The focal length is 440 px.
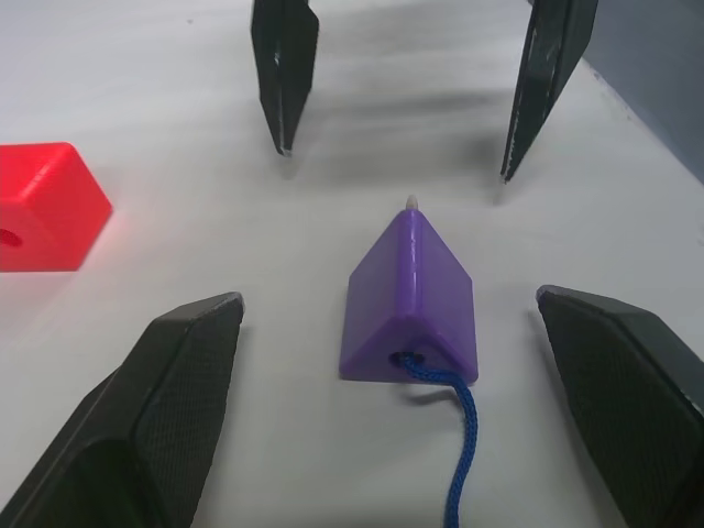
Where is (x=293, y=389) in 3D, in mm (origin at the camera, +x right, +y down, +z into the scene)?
(-13, 30, 100)

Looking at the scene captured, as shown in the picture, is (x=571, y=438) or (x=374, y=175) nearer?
(x=571, y=438)

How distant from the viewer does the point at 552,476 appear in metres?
0.083

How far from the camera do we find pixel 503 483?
0.274 ft

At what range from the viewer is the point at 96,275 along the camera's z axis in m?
0.133

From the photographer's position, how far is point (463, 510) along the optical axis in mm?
81

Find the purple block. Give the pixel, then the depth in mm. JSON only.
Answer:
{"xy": [409, 298], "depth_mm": 82}

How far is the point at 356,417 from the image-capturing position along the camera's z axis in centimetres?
9.5

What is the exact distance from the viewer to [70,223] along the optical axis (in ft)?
0.429

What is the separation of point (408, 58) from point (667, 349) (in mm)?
182

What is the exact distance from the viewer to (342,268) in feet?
0.402

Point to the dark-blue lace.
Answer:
[470, 440]

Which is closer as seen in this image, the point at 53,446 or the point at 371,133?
the point at 53,446

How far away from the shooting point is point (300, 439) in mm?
93

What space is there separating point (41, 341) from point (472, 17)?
0.247 m

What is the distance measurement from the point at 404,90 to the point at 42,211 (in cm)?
14.1

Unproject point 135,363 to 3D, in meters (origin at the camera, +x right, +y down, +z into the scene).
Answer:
(-0.033, 0.016, 0.066)

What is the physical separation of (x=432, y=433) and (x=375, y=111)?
0.130 metres
